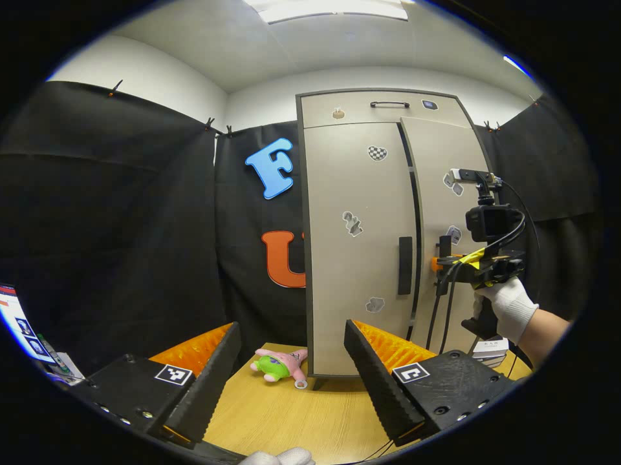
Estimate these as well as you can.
Q: The beige double-door shoe cabinet seen at (362, 194) vs pixel (185, 110): is the first one nearer the camera?
(A) Yes (B) No
A: A
Q: Pixel (204, 382) vs the handle seen at (389, 104): is the first one nearer the camera?
(A) Yes (B) No
A: A
Q: Pixel (213, 113) vs pixel (443, 124): is the first one nearer the camera?
(A) No (B) Yes
A: A
Q: What's the depth of pixel (303, 104) in this frame?
(A) 456.3 cm (B) 215.9 cm (C) 102.2 cm (D) 48.3 cm
A: D
Q: Work out how far pixel (374, 89) is from the camera's viewpoint.
(A) 44.4 cm (B) 72.0 cm
A: A
Q: Give me the range from the camera to pixel (410, 202).
(A) 43.4 cm (B) 66.8 cm
A: A
Q: How far from the beige double-door shoe cabinet seen at (362, 194) is pixel (213, 113)?
(A) 37.7 cm (B) 97.2 cm (C) 156.2 cm (D) 60.5 cm
A: C
Q: For the log: distance between pixel (185, 110) and pixel (443, 124)?
(A) 149.2 cm (B) 318.6 cm (C) 680.3 cm (D) 1452.8 cm
A: A
